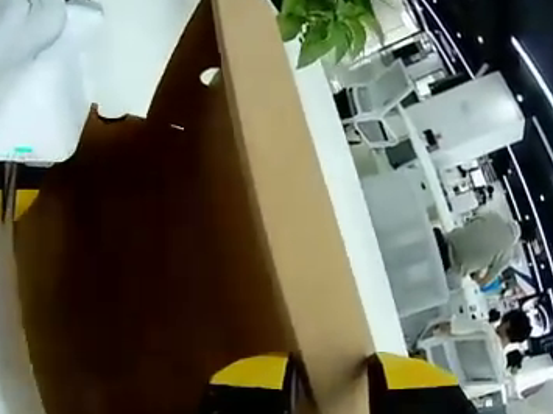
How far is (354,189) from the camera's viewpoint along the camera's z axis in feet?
3.07

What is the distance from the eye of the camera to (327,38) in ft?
1.85

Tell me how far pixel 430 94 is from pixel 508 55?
1435mm

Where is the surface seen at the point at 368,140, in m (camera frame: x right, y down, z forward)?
(0.731, -0.535, 2.532)

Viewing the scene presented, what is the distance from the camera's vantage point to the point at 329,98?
1.05 metres

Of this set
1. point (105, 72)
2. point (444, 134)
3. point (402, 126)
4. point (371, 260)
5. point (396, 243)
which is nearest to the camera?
point (105, 72)

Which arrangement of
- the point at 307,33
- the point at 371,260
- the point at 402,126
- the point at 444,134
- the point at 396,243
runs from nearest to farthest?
1. the point at 307,33
2. the point at 371,260
3. the point at 396,243
4. the point at 402,126
5. the point at 444,134

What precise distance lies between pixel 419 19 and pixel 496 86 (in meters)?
2.10

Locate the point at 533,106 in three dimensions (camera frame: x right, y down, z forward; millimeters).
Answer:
(3571, -1454, 3437)

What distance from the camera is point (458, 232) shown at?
2.15m

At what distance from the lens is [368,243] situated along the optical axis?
0.87 metres

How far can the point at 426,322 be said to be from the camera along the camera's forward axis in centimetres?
214.6

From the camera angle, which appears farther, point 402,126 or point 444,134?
point 444,134

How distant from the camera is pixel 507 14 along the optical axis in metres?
3.08

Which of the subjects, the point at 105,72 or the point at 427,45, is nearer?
the point at 105,72

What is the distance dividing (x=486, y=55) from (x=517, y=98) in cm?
95.5

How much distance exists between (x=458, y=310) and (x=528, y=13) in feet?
12.07

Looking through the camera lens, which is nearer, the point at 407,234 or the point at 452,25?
the point at 407,234

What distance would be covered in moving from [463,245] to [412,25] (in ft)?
15.64

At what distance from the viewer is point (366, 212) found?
95.0 cm

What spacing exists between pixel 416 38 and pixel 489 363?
544.6cm

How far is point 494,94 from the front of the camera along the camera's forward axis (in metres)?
3.89

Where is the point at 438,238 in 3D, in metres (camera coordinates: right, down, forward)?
(1.184, 0.237, 2.204)
